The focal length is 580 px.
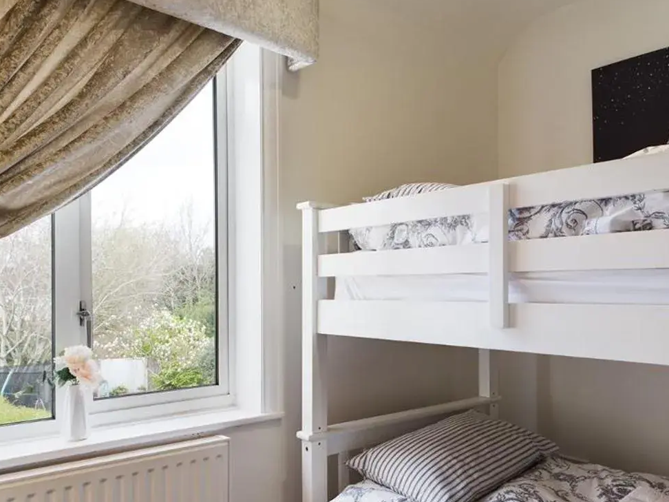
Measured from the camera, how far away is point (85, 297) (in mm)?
1881

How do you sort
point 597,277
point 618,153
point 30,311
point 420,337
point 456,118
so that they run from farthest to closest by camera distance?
point 456,118 → point 618,153 → point 30,311 → point 420,337 → point 597,277

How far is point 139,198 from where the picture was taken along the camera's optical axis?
203 cm

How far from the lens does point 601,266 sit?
3.65 ft

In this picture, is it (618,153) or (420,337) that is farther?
(618,153)

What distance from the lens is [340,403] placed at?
2.19 meters

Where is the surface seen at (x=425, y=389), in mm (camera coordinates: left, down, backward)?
(-411, 617, -2442)

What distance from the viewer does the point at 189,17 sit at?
1732mm

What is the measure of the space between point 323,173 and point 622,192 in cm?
131

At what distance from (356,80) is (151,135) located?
0.93 metres

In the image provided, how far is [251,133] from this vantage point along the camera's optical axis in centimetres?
212

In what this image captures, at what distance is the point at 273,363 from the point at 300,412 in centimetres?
22

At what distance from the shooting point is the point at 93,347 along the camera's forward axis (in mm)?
1890

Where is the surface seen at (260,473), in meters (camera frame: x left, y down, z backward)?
(0.24, 0.78, -1.98)

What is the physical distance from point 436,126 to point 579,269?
1591 millimetres

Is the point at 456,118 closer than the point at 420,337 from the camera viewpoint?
No

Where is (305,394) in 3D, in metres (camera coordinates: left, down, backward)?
(0.08, 0.49, -1.93)

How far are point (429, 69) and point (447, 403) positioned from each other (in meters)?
1.48

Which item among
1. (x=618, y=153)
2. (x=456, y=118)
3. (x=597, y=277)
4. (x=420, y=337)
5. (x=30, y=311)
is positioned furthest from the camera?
(x=456, y=118)

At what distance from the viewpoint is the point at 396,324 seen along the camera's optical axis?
1.60 metres

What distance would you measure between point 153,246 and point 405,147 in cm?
112

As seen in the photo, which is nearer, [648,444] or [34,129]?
[34,129]

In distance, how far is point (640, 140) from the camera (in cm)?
216
